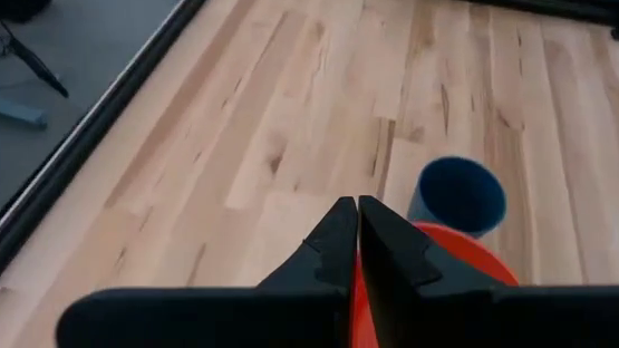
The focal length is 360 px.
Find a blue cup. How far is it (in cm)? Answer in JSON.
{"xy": [460, 196], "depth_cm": 37.1}
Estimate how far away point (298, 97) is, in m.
0.512
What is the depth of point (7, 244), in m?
0.363
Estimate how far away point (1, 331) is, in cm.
33.1
